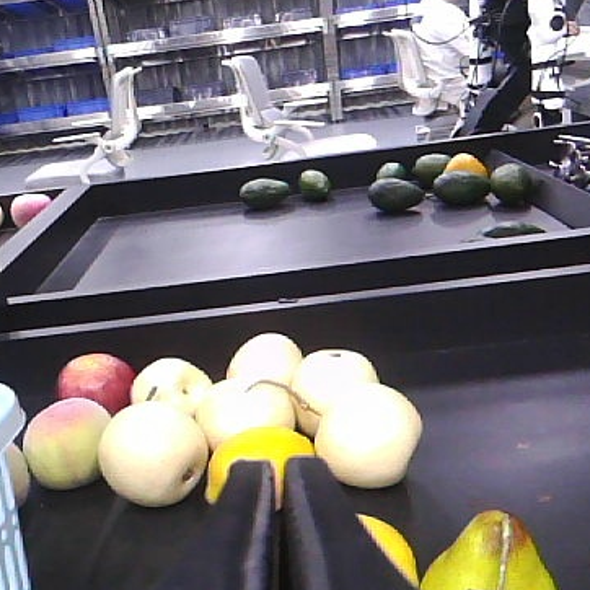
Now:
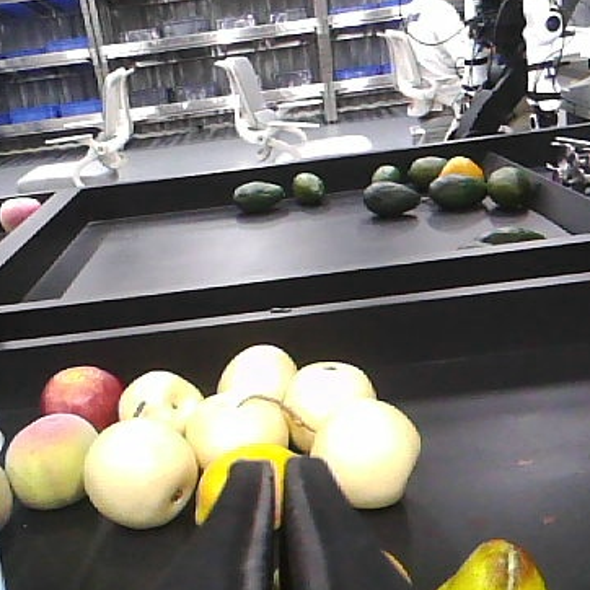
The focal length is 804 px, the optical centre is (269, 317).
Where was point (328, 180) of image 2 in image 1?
[333, 176]
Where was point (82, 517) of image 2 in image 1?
[96, 496]
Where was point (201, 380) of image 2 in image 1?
[211, 367]
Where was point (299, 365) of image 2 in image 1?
[305, 353]
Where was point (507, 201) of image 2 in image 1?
[509, 197]
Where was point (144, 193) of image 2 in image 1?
[152, 189]
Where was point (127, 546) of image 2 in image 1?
[141, 523]
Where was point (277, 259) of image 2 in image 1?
[284, 253]
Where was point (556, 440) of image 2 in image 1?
[554, 425]
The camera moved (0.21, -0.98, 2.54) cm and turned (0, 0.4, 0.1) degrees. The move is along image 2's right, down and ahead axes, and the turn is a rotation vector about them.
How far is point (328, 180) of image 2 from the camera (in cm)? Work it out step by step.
In image 1: (333, 176)
Lens distortion: small
Without the rotation = (333, 176) rotated by (0, -0.4, -0.1) degrees = (327, 176)
Parallax in y = 176 - 180 = -4 px, too small to triangulate
Depth: about 161.0 cm
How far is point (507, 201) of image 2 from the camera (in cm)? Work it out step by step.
In image 1: (509, 197)
Lens distortion: small
Without the rotation = (509, 197) rotated by (0, -0.4, -0.1) degrees = (503, 197)
Parallax in x = 503 - 507 = -4 px, too small to triangulate
Depth: about 133.4 cm
